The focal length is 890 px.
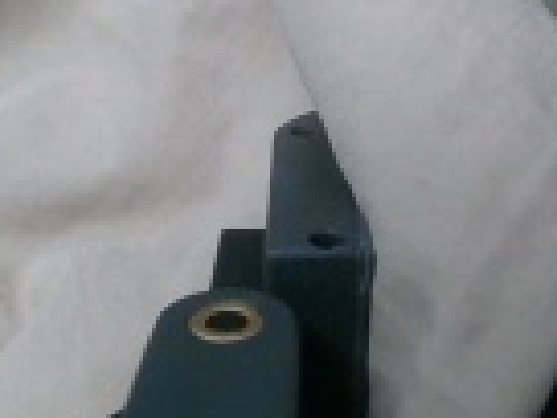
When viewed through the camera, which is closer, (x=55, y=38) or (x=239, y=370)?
(x=239, y=370)

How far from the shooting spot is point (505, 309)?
3.05 inches

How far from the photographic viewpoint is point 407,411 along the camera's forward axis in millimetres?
78

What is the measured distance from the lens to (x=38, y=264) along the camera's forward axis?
14.1 cm

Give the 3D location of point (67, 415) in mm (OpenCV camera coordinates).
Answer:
(-27, 26, 116)

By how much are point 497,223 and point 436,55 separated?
18 mm

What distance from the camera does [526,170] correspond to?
0.08 meters

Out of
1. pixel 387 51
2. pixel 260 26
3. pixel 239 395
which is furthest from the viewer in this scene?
pixel 260 26

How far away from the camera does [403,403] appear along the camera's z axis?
7.9 cm

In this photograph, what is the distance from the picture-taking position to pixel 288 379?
2.57 inches

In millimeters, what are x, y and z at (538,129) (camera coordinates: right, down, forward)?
(24, -7, 82)

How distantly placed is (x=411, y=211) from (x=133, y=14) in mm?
92

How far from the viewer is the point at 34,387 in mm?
122

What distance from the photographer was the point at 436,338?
0.08 meters

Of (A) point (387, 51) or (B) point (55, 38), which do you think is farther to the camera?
(B) point (55, 38)

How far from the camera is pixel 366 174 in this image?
0.09 metres

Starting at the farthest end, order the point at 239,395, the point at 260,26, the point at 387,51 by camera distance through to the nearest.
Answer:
the point at 260,26
the point at 387,51
the point at 239,395

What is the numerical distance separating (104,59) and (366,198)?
0.09m

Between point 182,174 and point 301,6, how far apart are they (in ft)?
0.18

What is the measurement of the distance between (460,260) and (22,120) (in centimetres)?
9.7

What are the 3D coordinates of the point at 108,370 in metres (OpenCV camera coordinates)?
(-0.022, 0.021, 0.120)

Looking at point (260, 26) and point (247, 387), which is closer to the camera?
point (247, 387)

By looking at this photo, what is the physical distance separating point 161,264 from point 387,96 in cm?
5.8
